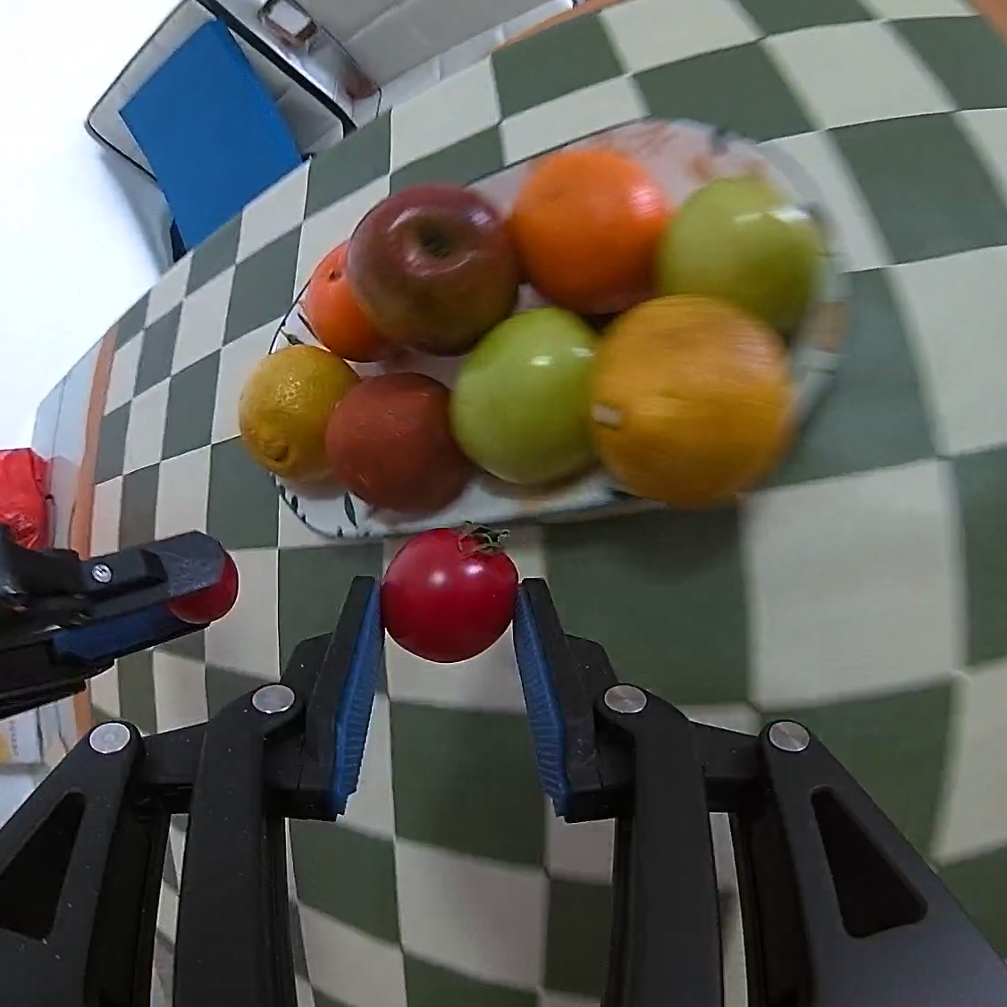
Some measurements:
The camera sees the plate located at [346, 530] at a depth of 0.236 meters.
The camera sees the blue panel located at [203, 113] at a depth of 0.762 meters.
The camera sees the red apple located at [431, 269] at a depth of 0.169 meters.
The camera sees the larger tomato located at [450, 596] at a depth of 0.113 meters.
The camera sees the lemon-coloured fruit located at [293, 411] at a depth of 0.221 meters.
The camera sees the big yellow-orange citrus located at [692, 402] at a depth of 0.117 meters.
